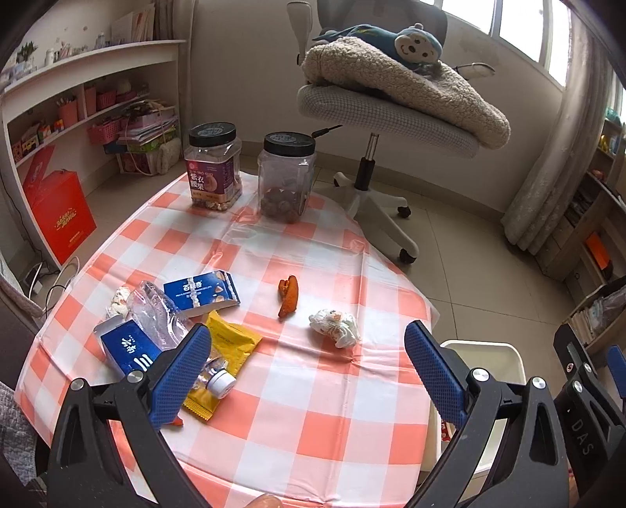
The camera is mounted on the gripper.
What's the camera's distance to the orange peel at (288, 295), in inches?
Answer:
Approx. 13.1 inches.
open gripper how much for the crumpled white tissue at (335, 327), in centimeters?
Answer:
Approx. 3.8 centimeters.
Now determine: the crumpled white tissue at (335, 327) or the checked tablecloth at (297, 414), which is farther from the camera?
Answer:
The crumpled white tissue.
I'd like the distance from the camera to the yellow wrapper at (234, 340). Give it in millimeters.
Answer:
Approx. 280 millimeters.
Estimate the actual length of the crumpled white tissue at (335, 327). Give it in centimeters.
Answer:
Approx. 6.8 centimeters.
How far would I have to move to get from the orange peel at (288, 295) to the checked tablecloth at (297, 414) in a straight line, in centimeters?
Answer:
Approx. 16.1 centimeters.
